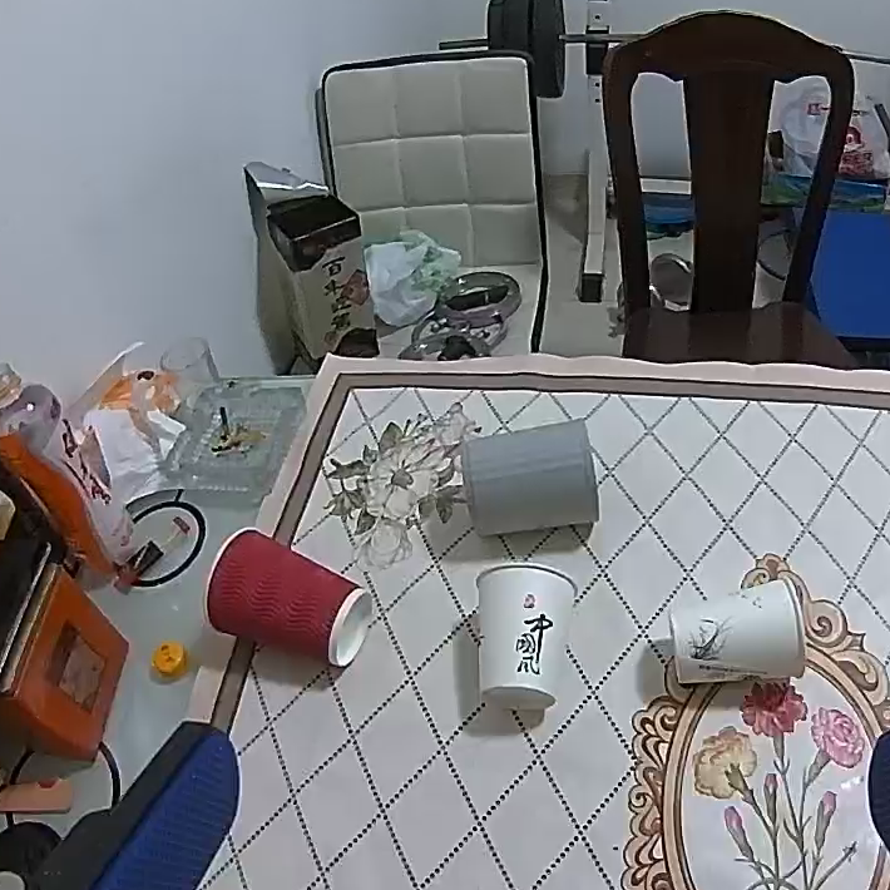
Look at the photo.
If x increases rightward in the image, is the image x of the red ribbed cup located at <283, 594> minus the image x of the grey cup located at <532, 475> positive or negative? Negative
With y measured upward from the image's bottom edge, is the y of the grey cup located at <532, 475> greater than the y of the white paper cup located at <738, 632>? Yes
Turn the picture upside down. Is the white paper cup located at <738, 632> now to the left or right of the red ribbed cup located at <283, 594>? Left
